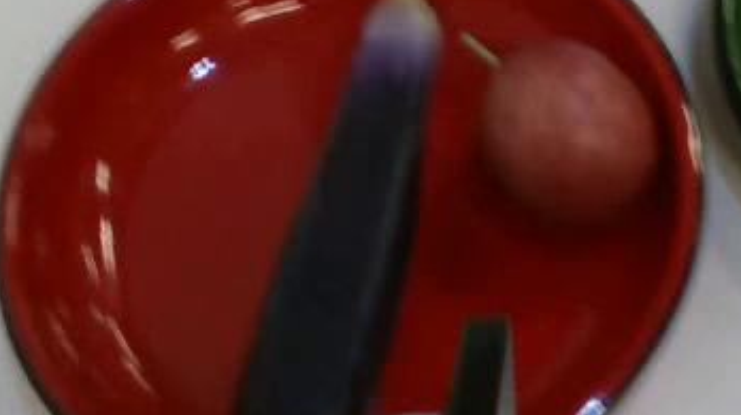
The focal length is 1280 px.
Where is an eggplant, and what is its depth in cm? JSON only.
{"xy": [331, 307], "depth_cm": 41.4}
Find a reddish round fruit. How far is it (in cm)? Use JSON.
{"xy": [567, 126], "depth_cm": 43.1}
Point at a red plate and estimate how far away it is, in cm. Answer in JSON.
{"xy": [169, 135], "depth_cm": 49.2}
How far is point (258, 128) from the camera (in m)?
0.493
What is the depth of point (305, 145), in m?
0.488
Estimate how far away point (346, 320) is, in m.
0.413
